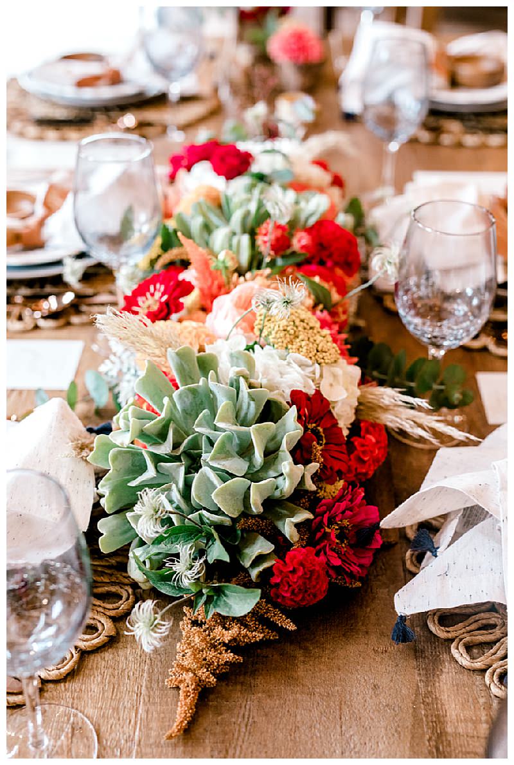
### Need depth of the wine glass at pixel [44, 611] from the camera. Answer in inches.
About 31.8 inches

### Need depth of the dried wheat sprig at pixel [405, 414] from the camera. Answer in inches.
About 40.2 inches

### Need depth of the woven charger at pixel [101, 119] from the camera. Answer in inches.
About 70.1 inches

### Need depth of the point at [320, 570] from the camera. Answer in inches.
About 35.3 inches

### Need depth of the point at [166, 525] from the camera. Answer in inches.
About 35.8 inches

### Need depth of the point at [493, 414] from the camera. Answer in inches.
About 46.0 inches

